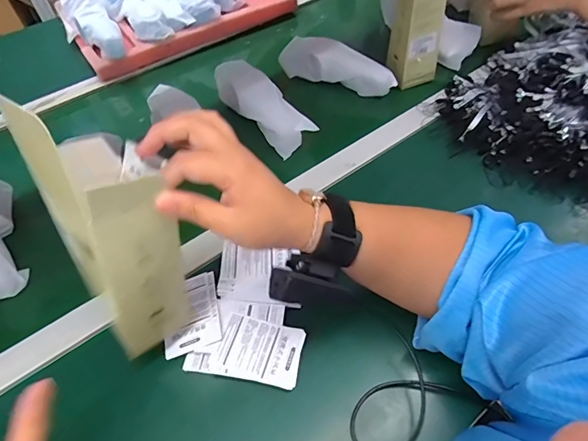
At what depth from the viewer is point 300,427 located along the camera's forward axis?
0.378 metres

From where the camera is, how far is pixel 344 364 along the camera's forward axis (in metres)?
0.394

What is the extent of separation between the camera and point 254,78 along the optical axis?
0.610 m

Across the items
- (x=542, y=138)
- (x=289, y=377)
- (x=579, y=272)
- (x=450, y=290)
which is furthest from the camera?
(x=542, y=138)

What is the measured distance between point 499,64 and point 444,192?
273mm

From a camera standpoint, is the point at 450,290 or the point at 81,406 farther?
the point at 81,406

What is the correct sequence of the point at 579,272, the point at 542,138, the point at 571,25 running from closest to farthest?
the point at 579,272 → the point at 542,138 → the point at 571,25

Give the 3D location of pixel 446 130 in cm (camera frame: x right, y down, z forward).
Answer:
(22.3, -13.3, 57.5)

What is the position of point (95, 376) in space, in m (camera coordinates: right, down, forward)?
(-0.213, 0.168, 0.422)

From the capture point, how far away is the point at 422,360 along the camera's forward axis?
379mm

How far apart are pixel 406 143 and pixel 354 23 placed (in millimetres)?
857

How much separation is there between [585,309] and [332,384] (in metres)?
0.233

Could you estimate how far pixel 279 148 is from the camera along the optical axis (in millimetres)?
581

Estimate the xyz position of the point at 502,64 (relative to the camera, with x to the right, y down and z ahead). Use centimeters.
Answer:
(34.6, -25.9, 64.9)

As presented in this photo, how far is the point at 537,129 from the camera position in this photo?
0.521m

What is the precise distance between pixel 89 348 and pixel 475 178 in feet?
1.702

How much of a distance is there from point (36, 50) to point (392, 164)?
29.55 inches

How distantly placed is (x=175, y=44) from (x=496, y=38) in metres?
0.608

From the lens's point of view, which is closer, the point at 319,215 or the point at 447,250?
the point at 319,215

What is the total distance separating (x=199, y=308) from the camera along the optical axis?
41.5 centimetres

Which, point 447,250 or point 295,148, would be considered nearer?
point 447,250

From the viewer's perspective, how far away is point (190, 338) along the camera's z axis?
1.316 ft

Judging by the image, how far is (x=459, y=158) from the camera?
0.546 m
